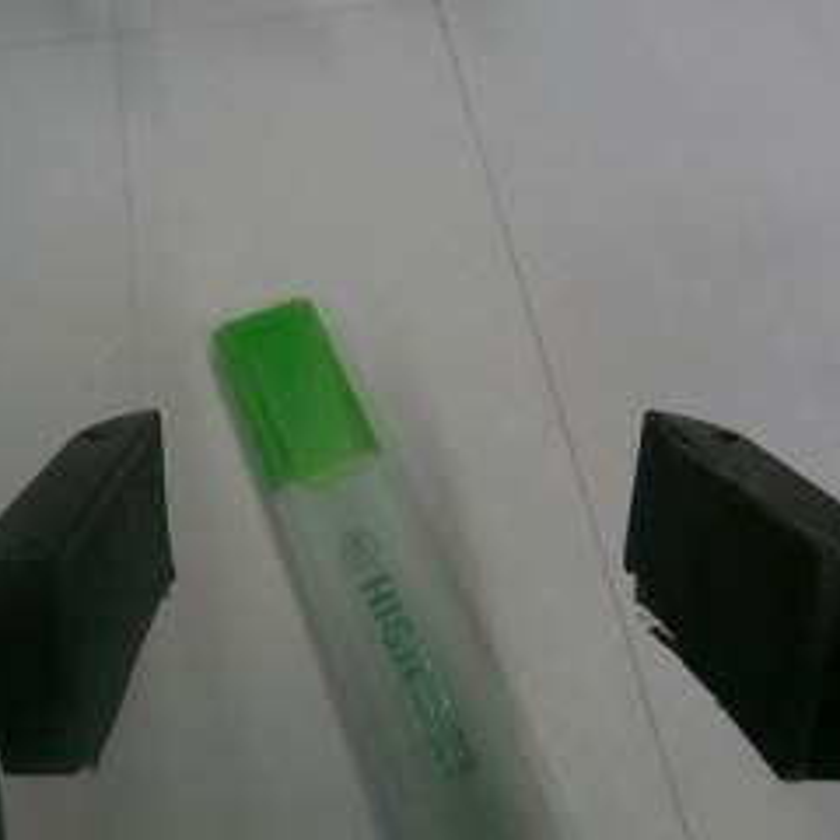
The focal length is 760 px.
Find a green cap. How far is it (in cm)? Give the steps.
Pixel: (299, 411)
Edge pixels: (239, 418), (345, 371)
Size in the image = √((345 − 239)² + (418 − 371)²) = 116 px
Real size ≈ 2.3 cm
Distance from the camera = focal length × real size / size in the image = 760 × 2.3 / 116 = 15.1 cm
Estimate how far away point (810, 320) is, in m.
0.177
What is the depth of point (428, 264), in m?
0.183
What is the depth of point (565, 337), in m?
0.175
